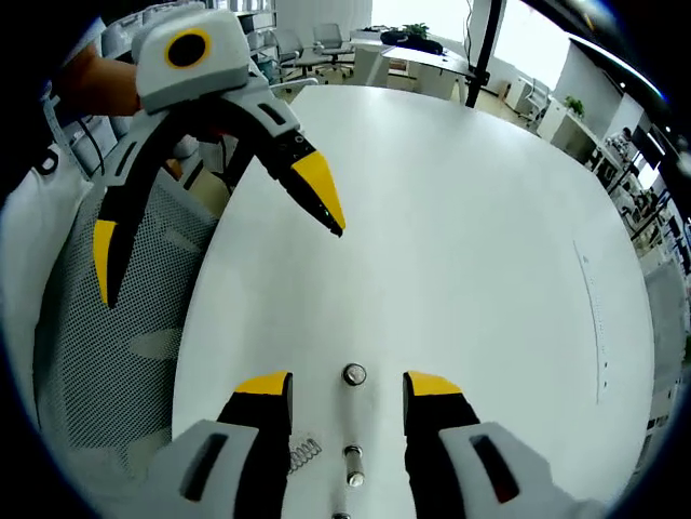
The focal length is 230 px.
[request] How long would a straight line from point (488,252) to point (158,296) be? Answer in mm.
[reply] I'd say 386 millimetres.
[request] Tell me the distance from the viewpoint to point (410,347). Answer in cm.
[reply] Close to 19.1 centimetres.
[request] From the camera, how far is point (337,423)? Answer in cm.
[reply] I'd say 15.9 centimetres.
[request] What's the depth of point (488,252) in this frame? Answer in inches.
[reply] Looks like 9.4 inches.
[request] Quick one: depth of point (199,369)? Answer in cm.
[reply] Around 17.1 centimetres.
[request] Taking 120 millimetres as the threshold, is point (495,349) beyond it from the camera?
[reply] Yes
